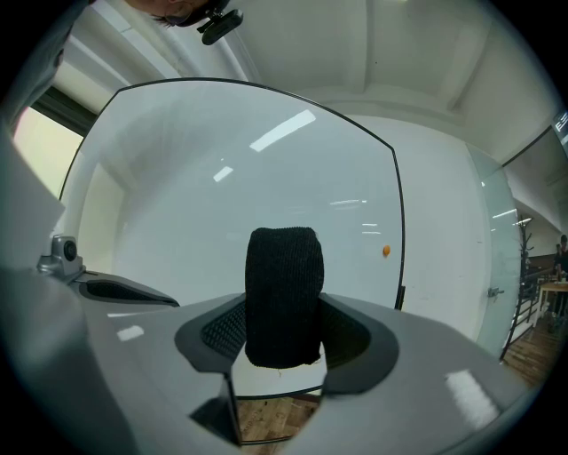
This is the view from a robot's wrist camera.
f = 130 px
<question>How far is the spot at (362, 129) from me, looking through this camera? Use cm. Use a full sentence.</question>
<answer>In this image, the depth of the spot at (362, 129) is roughly 42.5 centimetres.</answer>
<question>Which is the far one, the spot at (185, 259) or the board at pixel (223, 187)? Use a full sentence.</question>
<answer>In this photo, of the spot at (185, 259) and the board at pixel (223, 187), the more distant one is the board at pixel (223, 187).</answer>
<question>Estimate depth: the spot at (230, 178). Use cm. Use a full sentence.</question>
<answer>From where the picture was taken, the spot at (230, 178) is about 25.8 centimetres away.</answer>
<question>Using depth, how far is the spot at (230, 178) from the board at pixel (223, 187)? Use cm. Use a full sentence.</question>
<answer>The Euclidean distance from the spot at (230, 178) to the board at pixel (223, 187) measures 2.4 centimetres.</answer>
<question>Give me the range from the camera to the spot at (320, 210). Use cm. Use a full sentence.</question>
<answer>In this image, the depth of the spot at (320, 210) is roughly 31.3 centimetres.</answer>
<question>Measure the spot at (362, 129) to the spot at (307, 263), straight line. Use cm. Use a full sentence.</question>
<answer>Going straight from the spot at (362, 129) to the spot at (307, 263) covers 60.4 centimetres.</answer>
<question>Which has the larger distance to the camera, the spot at (307, 263) or the spot at (326, 236)? Use a full sentence.</question>
<answer>Given the spot at (307, 263) and the spot at (326, 236), the farther one from the lens is the spot at (326, 236).</answer>
